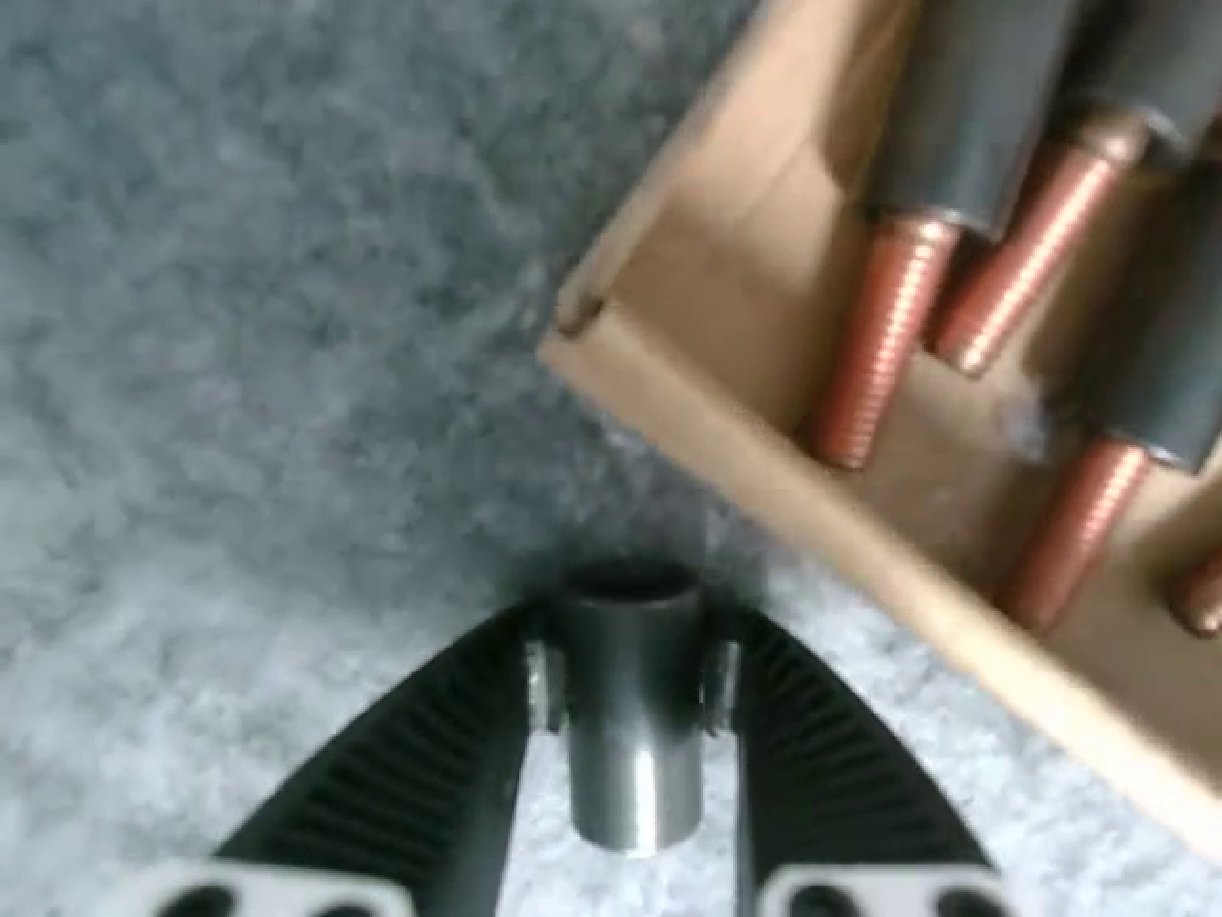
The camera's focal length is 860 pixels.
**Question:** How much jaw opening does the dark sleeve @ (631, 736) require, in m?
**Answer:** 0.016 m

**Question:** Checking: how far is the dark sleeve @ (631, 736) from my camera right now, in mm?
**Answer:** 101 mm

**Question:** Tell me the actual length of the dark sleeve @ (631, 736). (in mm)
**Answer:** 34 mm

